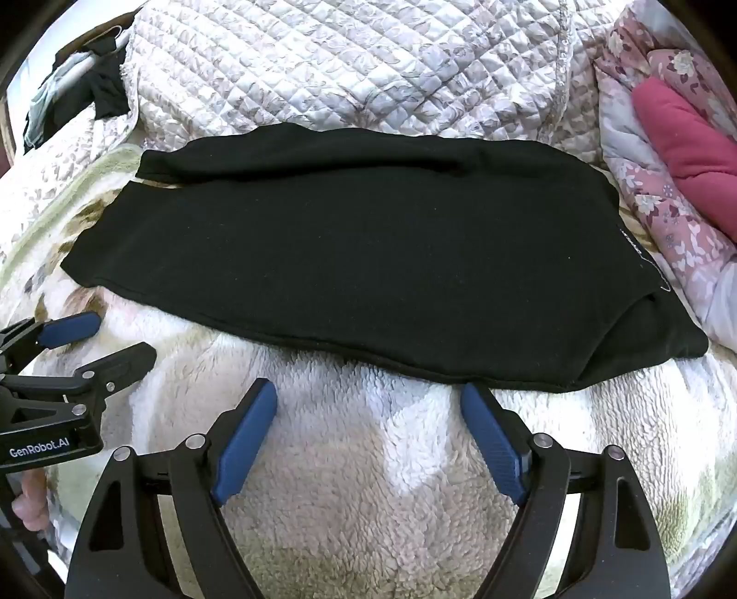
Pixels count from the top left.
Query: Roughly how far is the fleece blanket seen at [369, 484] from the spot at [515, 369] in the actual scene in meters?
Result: 0.074 meters
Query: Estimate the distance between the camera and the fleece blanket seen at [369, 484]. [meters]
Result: It's roughly 0.091 meters from the lens.
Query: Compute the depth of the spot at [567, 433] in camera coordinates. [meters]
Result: Maybe 0.095 meters.
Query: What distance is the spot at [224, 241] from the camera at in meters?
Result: Approximately 0.174 meters.
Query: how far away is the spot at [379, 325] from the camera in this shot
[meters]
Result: Roughly 0.122 meters from the viewpoint.
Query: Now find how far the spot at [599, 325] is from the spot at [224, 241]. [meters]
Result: Roughly 0.227 meters.
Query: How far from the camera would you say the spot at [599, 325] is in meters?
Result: It's 0.103 meters away.
